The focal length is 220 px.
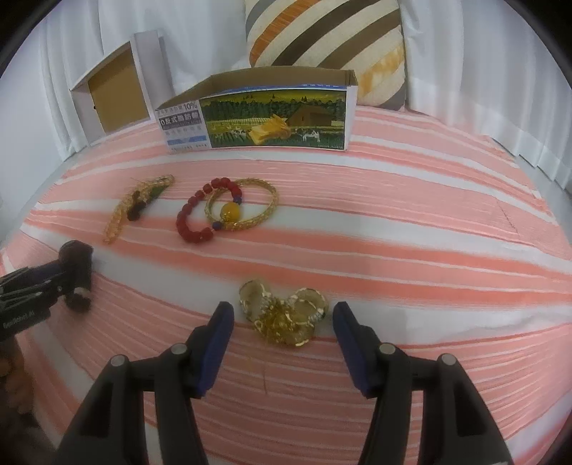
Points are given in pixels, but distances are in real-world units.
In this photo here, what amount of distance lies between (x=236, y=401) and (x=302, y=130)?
26.9 cm

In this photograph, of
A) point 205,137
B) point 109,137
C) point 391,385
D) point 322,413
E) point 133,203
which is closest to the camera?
point 391,385

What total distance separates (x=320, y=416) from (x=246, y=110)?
0.296 m

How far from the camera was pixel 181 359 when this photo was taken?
0.219 ft

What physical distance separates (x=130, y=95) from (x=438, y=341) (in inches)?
37.36

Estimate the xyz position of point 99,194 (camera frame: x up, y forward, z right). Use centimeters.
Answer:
(8.4, 25.4, -29.3)

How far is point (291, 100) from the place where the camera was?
208 mm

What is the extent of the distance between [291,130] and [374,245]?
0.578ft

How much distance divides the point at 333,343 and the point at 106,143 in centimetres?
82.3

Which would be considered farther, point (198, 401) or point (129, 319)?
point (129, 319)

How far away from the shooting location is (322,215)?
0.176 meters

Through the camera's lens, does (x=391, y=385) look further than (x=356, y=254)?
No

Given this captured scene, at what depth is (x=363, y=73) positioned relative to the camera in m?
0.341

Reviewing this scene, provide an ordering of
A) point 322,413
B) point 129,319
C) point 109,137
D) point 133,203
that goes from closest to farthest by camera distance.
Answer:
1. point 322,413
2. point 129,319
3. point 133,203
4. point 109,137

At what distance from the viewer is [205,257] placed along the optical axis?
0.513ft

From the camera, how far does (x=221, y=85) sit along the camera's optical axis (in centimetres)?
35.4

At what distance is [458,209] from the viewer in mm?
173

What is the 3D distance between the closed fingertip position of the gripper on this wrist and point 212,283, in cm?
5.1

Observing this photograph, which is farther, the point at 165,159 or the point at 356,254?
the point at 165,159

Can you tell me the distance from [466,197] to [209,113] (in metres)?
0.336

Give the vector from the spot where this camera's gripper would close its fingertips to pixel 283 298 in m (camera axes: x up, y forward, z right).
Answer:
(0.005, 0.002, 0.000)

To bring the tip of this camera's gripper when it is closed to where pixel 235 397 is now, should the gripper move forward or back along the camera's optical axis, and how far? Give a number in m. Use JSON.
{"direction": "back", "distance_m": 0.035}

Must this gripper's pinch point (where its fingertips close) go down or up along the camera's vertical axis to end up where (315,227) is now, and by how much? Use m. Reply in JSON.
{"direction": "up", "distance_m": 0.051}

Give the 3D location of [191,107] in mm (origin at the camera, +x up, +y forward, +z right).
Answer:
(185, 229, -121)

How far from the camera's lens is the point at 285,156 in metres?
0.246

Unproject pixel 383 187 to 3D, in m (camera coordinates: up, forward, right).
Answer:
(0.060, 0.198, 0.101)

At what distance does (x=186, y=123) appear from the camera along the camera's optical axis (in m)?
0.252
